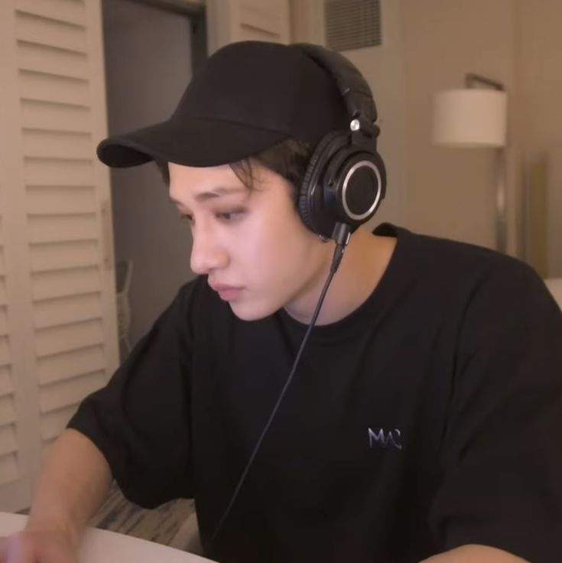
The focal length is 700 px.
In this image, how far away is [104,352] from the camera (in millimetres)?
2066

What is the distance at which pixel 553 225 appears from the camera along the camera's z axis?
102 inches

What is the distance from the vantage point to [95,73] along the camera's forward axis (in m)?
1.99

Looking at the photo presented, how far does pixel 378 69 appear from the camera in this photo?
8.81 feet

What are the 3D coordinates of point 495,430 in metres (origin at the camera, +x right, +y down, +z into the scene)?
(0.22, 0.15, 0.72)

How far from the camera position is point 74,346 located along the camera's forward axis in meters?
1.96

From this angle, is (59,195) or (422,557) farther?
(59,195)

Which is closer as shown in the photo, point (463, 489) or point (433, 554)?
point (463, 489)

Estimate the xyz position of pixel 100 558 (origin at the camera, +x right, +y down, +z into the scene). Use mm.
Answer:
(-183, 281, 711)

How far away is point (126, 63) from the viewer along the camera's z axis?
2.84 metres

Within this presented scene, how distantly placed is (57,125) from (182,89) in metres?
0.86

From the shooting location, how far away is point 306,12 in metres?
2.78

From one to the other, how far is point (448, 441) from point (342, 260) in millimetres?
259

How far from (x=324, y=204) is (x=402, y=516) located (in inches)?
16.3

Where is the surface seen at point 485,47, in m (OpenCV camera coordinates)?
(0.77, -0.89, 2.66)

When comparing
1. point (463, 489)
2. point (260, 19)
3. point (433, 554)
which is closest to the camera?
point (463, 489)

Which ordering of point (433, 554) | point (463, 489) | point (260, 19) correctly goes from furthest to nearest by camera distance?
1. point (260, 19)
2. point (433, 554)
3. point (463, 489)

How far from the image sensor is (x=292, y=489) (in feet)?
3.05

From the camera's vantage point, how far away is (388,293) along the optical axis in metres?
0.89

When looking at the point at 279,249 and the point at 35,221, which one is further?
the point at 35,221

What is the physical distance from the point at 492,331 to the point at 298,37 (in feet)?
7.33

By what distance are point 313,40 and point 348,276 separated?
6.88 feet

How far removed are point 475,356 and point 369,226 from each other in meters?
1.94
